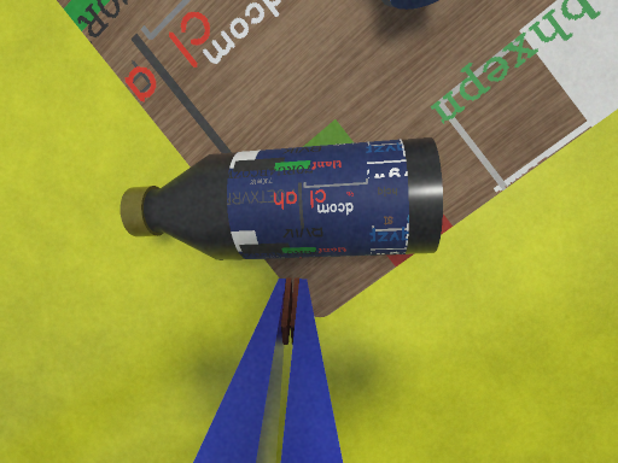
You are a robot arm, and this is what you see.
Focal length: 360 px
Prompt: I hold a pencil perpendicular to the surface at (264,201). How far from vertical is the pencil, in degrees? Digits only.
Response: 6

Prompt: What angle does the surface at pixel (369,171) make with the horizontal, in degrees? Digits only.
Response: 29

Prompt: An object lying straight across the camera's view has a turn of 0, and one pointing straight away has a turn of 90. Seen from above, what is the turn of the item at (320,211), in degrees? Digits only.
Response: 4

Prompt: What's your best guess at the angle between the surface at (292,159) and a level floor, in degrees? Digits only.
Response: 50

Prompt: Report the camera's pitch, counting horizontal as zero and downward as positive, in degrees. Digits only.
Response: 78

